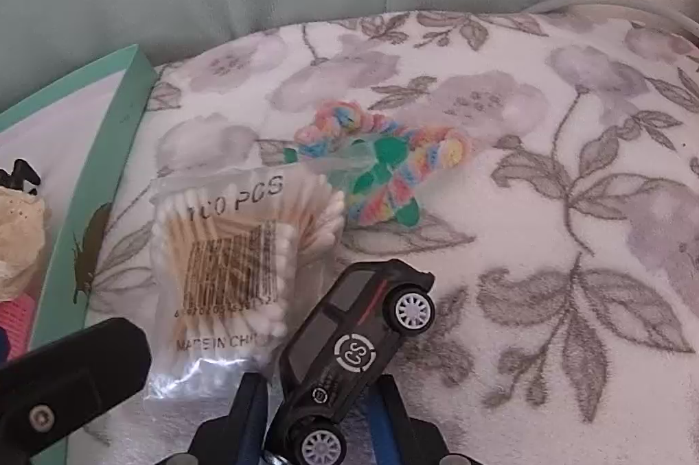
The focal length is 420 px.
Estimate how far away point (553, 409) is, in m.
0.113
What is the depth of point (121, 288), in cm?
18.1
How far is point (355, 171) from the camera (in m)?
0.155
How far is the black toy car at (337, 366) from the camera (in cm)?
11.7
